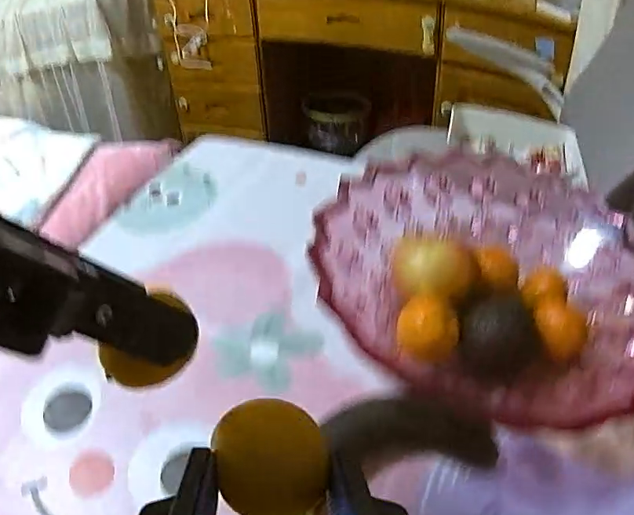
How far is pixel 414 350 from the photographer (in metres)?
0.281

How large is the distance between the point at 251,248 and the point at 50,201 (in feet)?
1.569

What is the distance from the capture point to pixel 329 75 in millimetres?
1649

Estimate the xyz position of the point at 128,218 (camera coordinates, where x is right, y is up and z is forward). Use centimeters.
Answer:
(-19.0, 4.4, 46.4)

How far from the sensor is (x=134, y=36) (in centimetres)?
135.0

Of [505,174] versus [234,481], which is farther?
[505,174]

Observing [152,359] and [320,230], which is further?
[320,230]

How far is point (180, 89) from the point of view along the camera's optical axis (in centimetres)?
143.5

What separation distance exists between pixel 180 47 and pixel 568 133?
42.74 inches

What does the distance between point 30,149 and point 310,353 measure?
32.60 inches

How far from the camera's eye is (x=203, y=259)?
0.413 m

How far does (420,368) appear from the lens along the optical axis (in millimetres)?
282

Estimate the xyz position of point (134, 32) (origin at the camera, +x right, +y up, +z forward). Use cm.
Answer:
(-55.4, 74.2, 134.2)

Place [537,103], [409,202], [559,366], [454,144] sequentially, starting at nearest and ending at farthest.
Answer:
[559,366] → [409,202] → [454,144] → [537,103]

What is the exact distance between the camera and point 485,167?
40.8 centimetres

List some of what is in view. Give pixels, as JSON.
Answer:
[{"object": "pink glass bowl", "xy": [614, 260]}]

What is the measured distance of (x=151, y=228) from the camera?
45.1cm

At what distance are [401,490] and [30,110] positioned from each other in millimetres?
1810
